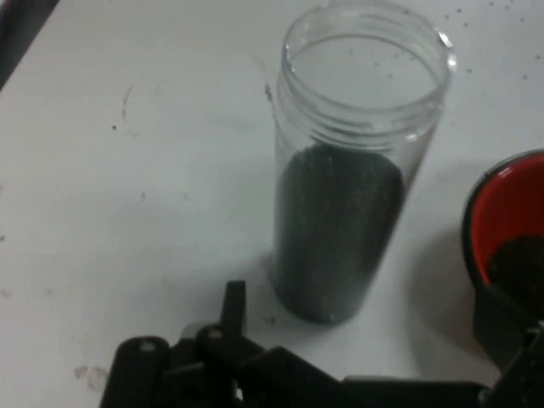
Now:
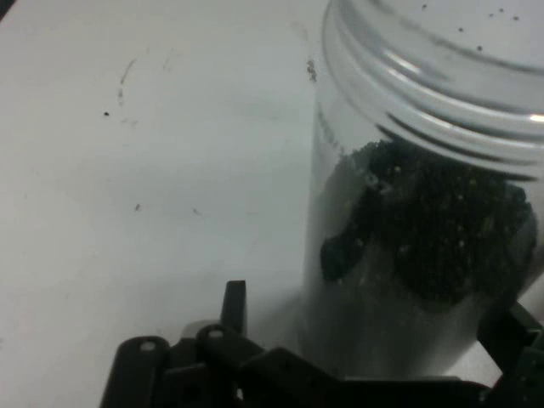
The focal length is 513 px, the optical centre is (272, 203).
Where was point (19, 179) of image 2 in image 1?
[52, 176]
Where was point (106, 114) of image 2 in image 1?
[114, 127]
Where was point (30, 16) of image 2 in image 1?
[47, 52]
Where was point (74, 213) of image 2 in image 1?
[97, 199]
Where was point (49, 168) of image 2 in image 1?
[75, 168]
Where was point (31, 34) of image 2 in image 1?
[49, 66]
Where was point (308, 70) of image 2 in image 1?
[266, 92]
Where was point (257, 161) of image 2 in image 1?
[230, 159]
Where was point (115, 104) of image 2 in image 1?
[120, 119]
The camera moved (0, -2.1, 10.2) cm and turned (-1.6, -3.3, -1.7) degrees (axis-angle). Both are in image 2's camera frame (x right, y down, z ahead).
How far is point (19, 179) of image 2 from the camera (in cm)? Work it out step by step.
Match in image 1: (52, 176)
Lens distortion: small
With the camera's turn undone = (52, 176) rotated by (1.6, 3.3, 1.7) degrees = (87, 156)
Shift in x = 87 − 19 = 68 px
Pixels from centre = 87 − 272 = -185 px
Depth = (focal length × move right − pixels from centre × move ahead) / shift = (513 × 0 − (-185) × 10.2) / 68 = (0 − (-1887)) / 68 = 1887 / 68 = 27.8 cm
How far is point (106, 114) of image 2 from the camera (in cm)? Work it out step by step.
Match in image 1: (114, 127)
Lens distortion: small
With the camera's turn undone = (114, 127) rotated by (1.6, 3.3, 1.7) degrees = (148, 109)
Shift in x = 148 − 106 = 42 px
Pixels from centre = 148 − 272 = -124 px
Depth = (focal length × move right − pixels from centre × move ahead) / shift = (513 × 0 − (-124) × 10.2) / 42 = (0 − (-1264.8)) / 42 = 1264.8 / 42 = 30.1 cm
